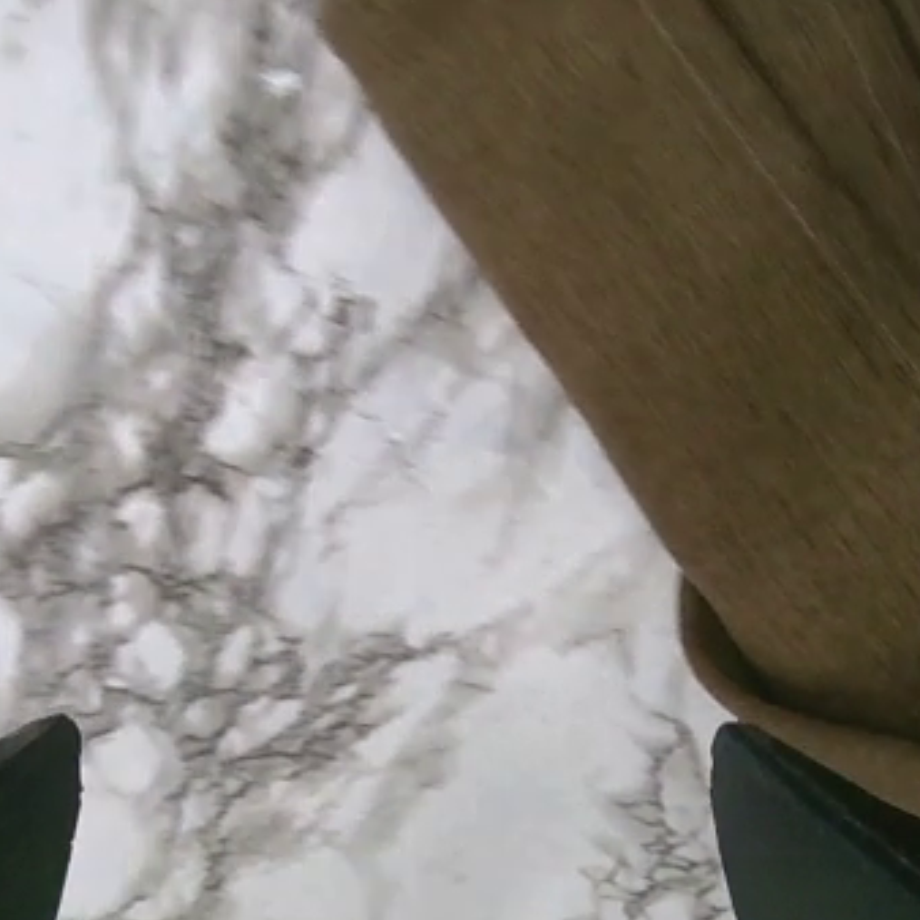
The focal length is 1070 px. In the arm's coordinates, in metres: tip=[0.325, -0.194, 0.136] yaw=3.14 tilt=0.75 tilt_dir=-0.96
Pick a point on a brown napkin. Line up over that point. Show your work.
Brown napkin: pixel (896, 243)
Spot straight below the gripper: (658, 558)
Error right in the image ~ 0.048 m
Error up in the image ~ 0.070 m
Image right, in the arm's axes = (cos(yaw), sin(yaw)) = (cos(3.14), sin(3.14)) = (-1.000, 0.002)
Image up, in the arm's axes = (-sin(yaw), cos(yaw)) = (-0.002, -1.000)
Move = error right * image right + error up * image up = 0.048 * (-1.000, 0.002) + 0.070 * (-0.002, -1.000) = (-0.048, -0.070) m
Target = tip + move = (0.325, -0.194) + (-0.048, -0.070) = (0.277, -0.264) m
Length of the move = sqrt((-0.048)**2 + (-0.070)**2) = 0.085 m
Lined up already (within 0.02 m)? 0.085 >= 0.02, so no
